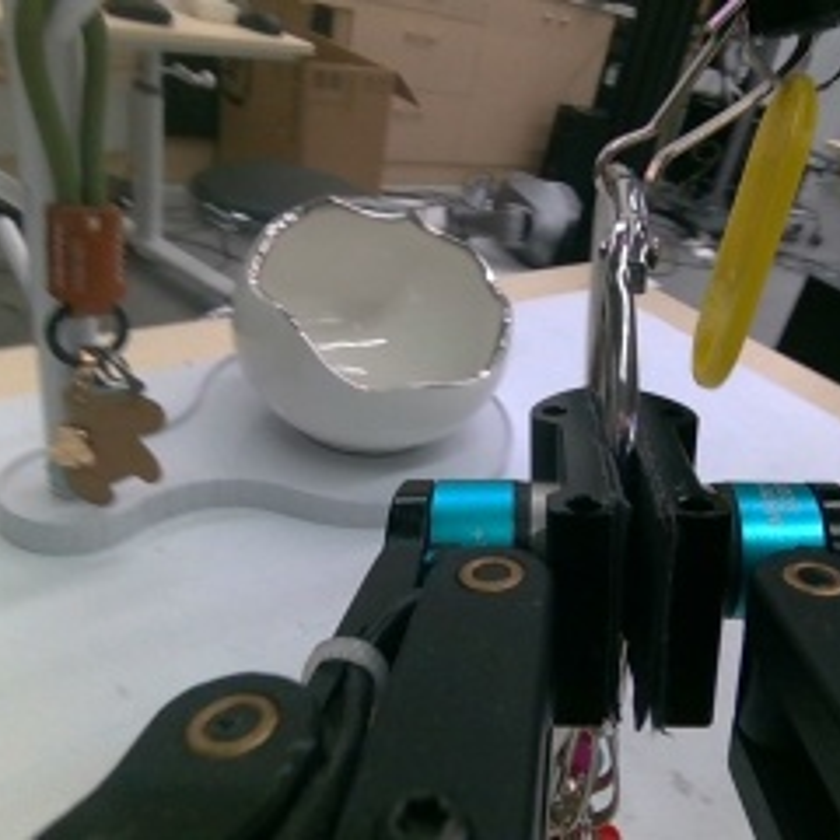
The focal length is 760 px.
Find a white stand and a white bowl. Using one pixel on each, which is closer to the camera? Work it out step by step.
White stand: at (239, 463), depth ≈ 35.1 cm
White bowl: at (369, 302), depth ≈ 42.6 cm
Compare the depths: 35.1 < 42.6
Closer to the camera: white stand
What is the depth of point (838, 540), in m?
0.08
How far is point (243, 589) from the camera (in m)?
0.31
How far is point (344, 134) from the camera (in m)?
2.21
